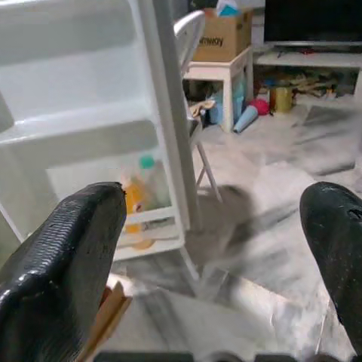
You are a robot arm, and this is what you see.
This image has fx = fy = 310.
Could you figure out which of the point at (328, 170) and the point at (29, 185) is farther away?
the point at (328, 170)
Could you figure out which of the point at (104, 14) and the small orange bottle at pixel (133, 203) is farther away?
the small orange bottle at pixel (133, 203)
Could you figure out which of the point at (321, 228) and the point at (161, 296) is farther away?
the point at (161, 296)
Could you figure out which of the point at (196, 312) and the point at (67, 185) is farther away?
the point at (196, 312)
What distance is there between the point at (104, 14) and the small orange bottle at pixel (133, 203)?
15.0 inches
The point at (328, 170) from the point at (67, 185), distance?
45.7 inches
